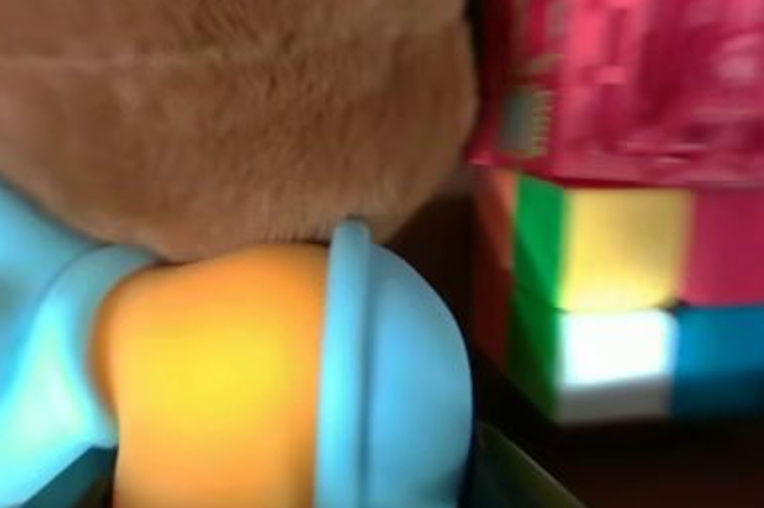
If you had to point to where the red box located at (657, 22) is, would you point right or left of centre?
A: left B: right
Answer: B: right
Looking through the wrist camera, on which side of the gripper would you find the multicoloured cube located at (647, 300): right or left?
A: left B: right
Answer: B: right
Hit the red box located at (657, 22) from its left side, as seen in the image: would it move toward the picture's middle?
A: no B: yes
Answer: A: no
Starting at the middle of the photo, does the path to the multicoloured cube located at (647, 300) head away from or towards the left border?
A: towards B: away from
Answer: B: away from
